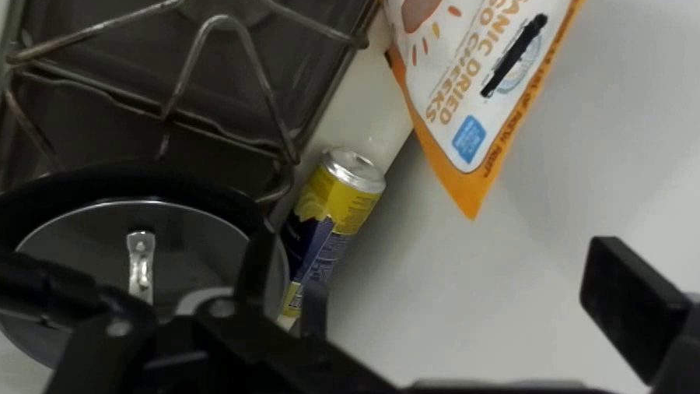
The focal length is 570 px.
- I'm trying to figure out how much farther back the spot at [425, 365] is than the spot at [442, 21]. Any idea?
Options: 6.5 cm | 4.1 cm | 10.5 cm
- 10.5 cm
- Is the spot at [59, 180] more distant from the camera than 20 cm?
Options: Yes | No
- Yes
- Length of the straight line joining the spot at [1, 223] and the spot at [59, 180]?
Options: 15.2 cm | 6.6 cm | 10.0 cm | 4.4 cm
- 4.4 cm
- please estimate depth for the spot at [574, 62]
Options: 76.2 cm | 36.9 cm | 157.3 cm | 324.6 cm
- 36.9 cm
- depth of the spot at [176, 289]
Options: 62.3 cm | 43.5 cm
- 43.5 cm
